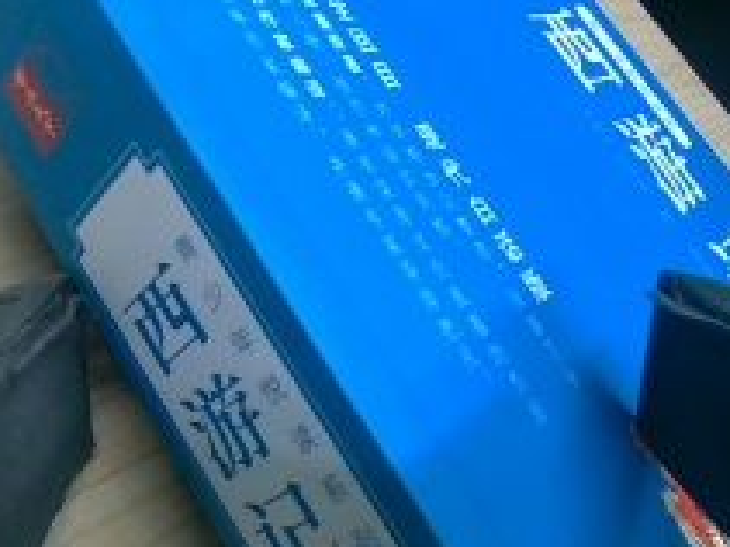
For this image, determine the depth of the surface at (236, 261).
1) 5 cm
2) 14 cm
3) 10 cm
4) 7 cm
4) 7 cm
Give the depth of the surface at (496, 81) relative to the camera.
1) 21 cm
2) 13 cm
2) 13 cm
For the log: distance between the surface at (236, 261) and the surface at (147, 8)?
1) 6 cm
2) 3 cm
2) 3 cm
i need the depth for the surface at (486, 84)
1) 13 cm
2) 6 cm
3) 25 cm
1) 13 cm
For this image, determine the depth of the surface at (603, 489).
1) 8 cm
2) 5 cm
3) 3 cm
1) 8 cm
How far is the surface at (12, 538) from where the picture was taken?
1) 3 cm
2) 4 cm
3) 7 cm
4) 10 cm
3) 7 cm
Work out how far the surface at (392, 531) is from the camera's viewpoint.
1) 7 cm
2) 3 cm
1) 7 cm
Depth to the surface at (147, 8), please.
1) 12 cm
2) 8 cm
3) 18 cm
2) 8 cm
